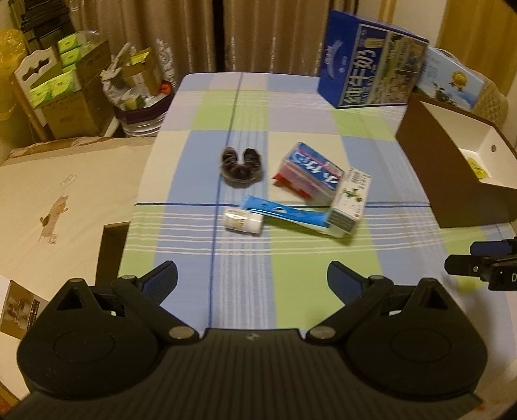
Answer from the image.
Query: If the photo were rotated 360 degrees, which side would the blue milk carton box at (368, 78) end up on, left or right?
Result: right
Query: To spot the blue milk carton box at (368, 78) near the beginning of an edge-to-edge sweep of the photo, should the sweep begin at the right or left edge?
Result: right
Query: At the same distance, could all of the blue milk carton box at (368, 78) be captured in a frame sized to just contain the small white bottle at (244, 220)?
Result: no
